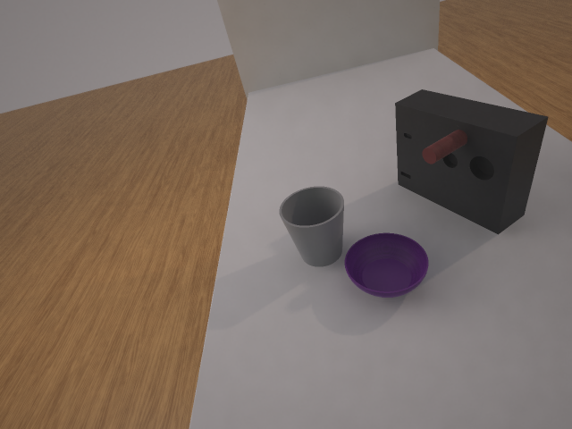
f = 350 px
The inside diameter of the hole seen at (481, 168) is 3.0 centimetres.
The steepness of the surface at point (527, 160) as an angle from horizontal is 90°.
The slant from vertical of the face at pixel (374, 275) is 90°.
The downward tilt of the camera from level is 37°.
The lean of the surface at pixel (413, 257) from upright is 36°.
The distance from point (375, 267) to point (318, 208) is 10.7 centimetres.
